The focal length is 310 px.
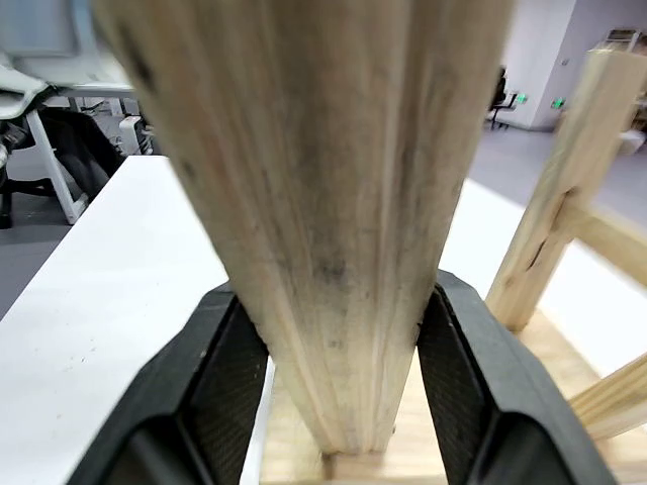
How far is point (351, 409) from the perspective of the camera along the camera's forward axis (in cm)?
10.8

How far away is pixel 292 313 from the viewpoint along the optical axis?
0.069 metres

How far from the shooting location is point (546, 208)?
20.7cm

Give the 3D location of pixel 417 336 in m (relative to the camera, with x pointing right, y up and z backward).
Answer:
(0.022, -0.021, -0.083)

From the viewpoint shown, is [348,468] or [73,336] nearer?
[348,468]

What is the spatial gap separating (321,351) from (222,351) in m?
0.027

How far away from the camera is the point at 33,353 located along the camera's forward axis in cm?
23.3

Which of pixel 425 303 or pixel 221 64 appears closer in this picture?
pixel 221 64

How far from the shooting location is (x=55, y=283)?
0.296 metres

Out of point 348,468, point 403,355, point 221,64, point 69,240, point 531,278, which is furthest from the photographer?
point 69,240

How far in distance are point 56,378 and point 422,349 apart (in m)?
0.270

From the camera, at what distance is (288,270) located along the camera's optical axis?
0.060 m

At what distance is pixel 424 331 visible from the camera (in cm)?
7.8

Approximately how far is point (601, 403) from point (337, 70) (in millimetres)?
222

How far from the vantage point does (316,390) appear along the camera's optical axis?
9.6cm

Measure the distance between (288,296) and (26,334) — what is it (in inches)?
12.07

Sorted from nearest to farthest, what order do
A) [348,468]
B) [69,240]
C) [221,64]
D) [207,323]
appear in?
1. [221,64]
2. [207,323]
3. [348,468]
4. [69,240]

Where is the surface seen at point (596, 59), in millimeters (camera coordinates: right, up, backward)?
(138, 105, -159)

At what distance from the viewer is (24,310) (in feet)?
0.871

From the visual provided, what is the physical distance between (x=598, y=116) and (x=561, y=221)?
0.224 feet

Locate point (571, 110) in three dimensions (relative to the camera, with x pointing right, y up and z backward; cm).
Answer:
(14.0, 8.8, -18.3)

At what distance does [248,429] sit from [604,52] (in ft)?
0.746

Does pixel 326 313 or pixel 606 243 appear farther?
pixel 606 243
